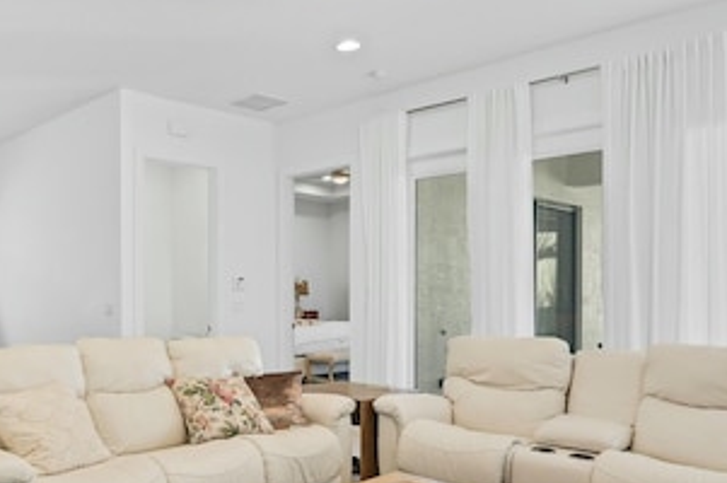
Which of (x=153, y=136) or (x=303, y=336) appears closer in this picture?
(x=153, y=136)

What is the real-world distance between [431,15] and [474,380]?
2160 mm

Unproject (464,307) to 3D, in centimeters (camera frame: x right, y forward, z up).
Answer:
(71, 534, -53)

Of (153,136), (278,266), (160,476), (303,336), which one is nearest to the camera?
(160,476)

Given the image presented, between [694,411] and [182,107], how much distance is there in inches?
162

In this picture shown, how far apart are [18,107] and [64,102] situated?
44 cm

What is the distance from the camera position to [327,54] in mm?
4793

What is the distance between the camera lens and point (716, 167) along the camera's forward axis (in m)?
4.39

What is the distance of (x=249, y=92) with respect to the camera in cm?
546

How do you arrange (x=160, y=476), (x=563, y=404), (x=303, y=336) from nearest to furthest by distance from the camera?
(x=160, y=476)
(x=563, y=404)
(x=303, y=336)

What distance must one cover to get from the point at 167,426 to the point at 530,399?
6.63 ft

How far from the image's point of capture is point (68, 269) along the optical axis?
215 inches

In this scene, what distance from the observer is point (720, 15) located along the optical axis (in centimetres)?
453

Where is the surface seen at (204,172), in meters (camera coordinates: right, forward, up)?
(-1.49, 6.17, 0.63)

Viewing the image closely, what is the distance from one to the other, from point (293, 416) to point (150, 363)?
0.86m

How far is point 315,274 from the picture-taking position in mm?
10114

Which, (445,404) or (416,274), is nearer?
(445,404)

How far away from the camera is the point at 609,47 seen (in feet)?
15.9

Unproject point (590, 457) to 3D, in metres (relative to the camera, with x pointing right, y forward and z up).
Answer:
(1.02, 3.34, -1.02)

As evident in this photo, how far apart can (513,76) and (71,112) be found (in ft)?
11.4

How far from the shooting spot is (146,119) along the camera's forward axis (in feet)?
17.1

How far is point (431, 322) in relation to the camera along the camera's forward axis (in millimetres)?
5651

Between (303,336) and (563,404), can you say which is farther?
(303,336)
